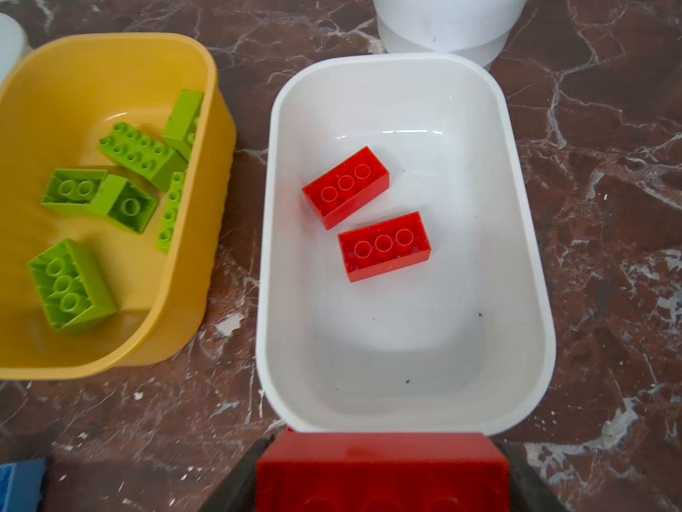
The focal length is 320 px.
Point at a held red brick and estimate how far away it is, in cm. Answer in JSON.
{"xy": [382, 493], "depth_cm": 6.7}
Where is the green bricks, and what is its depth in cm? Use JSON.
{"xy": [70, 284], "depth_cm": 23.2}
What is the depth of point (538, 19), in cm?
33.2
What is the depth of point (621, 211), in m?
0.263
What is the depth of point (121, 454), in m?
0.220
